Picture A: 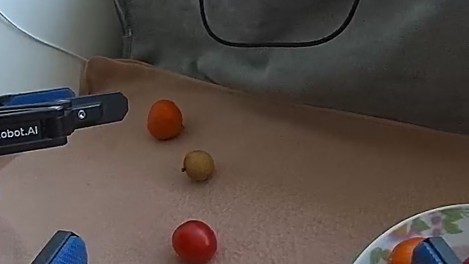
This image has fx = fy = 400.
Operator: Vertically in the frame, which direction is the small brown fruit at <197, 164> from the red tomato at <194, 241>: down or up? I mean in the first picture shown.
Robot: up
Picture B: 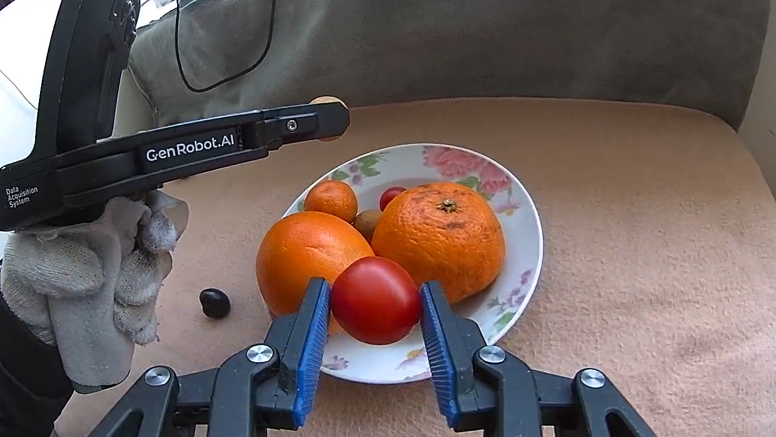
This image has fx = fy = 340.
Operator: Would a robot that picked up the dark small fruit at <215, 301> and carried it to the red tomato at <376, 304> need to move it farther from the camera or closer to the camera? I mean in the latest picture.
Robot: closer
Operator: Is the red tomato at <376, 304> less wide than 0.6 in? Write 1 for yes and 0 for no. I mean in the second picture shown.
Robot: 0
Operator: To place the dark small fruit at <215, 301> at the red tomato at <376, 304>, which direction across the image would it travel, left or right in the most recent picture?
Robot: right
